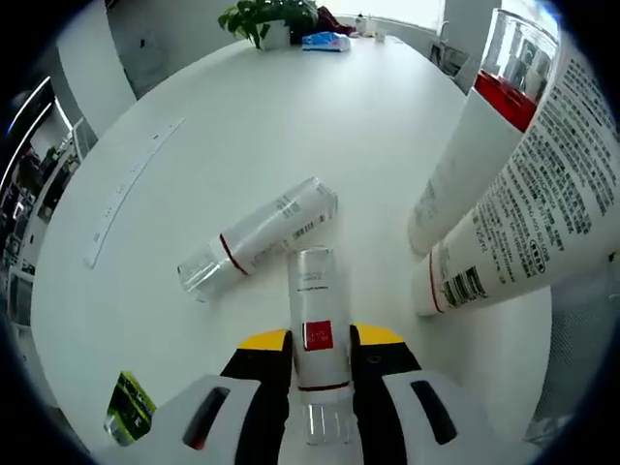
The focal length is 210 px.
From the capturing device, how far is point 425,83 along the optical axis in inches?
13.02

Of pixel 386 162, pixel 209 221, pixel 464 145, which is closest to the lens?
pixel 464 145

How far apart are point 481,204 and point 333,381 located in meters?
0.104

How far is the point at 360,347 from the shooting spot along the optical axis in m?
0.081

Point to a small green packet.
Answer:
(128, 405)

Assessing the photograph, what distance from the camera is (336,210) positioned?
16.4cm

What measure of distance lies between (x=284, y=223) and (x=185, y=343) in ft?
0.395

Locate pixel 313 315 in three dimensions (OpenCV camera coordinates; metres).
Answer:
(-0.001, 0.041, 0.097)

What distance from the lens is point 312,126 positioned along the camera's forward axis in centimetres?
22.5

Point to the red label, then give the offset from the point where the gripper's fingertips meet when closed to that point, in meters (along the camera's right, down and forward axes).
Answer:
(318, 334), offset (0.004, -0.001, -0.032)

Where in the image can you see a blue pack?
(325,41)

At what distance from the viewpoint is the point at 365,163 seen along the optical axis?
0.192 metres

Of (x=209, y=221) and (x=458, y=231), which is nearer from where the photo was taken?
(x=458, y=231)

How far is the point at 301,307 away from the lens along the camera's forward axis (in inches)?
3.95

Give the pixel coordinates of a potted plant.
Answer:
(266, 17)

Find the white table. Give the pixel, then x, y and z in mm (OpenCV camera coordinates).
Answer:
(223, 116), at (-140, -178, 256)

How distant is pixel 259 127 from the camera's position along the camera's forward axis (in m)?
0.231

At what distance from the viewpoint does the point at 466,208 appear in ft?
0.278

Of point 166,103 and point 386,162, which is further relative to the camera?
point 166,103

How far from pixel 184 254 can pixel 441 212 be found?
19.4cm

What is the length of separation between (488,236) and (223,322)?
0.159m

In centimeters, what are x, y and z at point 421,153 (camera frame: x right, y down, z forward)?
(12.3, -9.2, 20.1)
